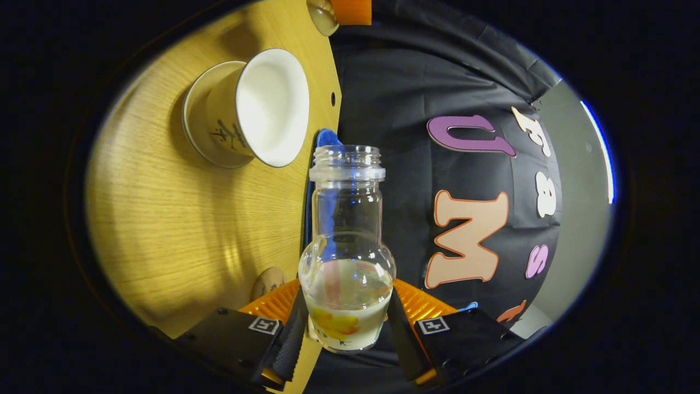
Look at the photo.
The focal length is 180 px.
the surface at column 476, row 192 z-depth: 51.1 centimetres.
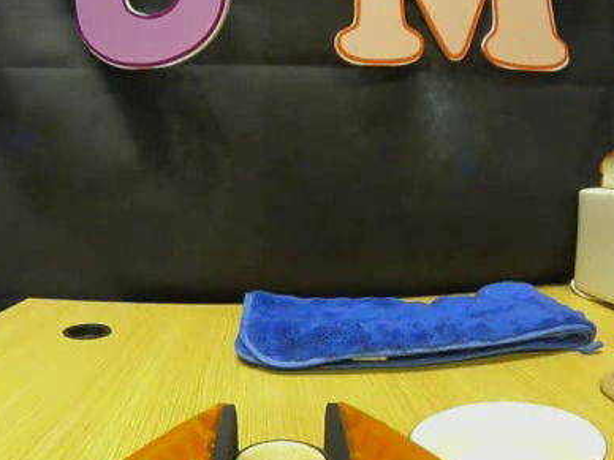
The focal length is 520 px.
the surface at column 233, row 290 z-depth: 64.1 centimetres.
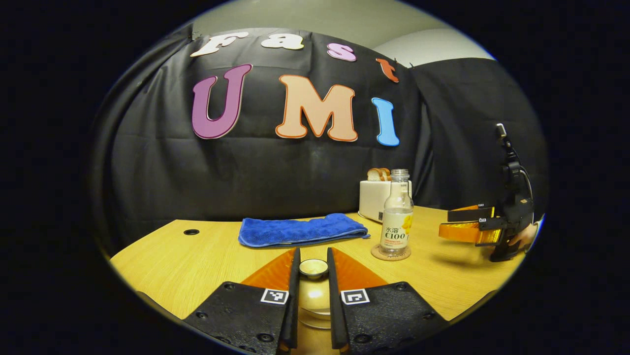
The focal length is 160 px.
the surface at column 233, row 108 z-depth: 45.4 centimetres.
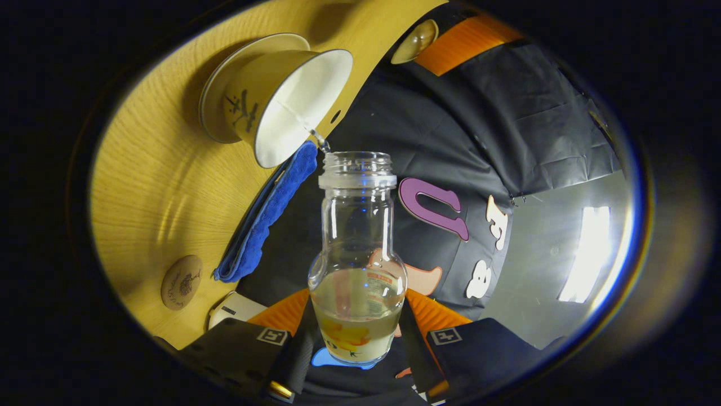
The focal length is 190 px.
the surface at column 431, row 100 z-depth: 79.7 centimetres.
